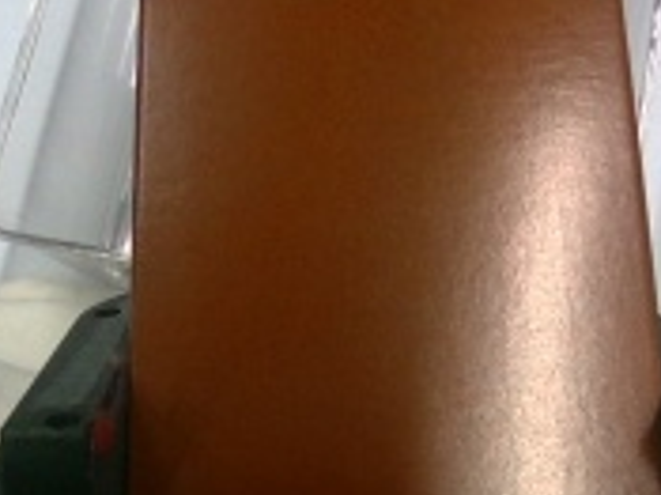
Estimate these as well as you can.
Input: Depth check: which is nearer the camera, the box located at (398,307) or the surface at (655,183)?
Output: the box located at (398,307)
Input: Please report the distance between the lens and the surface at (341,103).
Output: ~3.7 in
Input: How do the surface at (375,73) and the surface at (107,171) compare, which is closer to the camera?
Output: the surface at (375,73)
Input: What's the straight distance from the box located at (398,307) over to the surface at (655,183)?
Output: ~8.1 in
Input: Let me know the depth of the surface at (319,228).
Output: ~3.5 in
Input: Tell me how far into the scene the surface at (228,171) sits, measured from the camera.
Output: ~3.6 in
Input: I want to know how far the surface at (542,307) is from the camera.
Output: ~3.4 in
